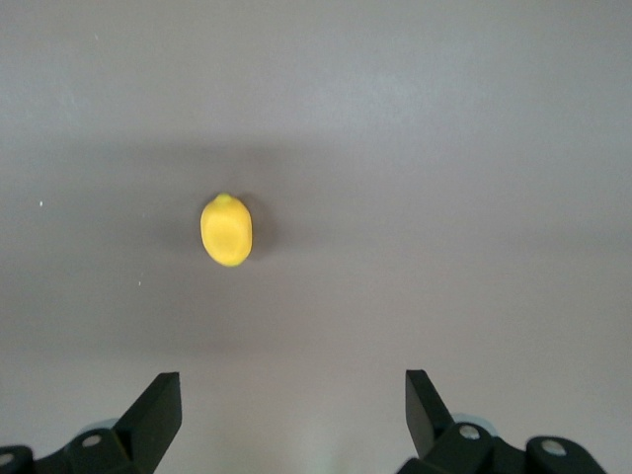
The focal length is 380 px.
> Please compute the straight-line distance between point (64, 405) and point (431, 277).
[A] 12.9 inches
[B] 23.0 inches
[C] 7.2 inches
B
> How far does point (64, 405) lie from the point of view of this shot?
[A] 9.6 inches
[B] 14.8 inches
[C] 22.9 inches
C
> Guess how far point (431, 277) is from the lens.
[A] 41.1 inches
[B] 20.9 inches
B
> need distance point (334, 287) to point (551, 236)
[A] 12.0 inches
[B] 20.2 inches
A
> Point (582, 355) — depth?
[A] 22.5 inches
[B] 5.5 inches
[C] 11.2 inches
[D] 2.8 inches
A
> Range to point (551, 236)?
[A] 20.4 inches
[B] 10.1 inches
A
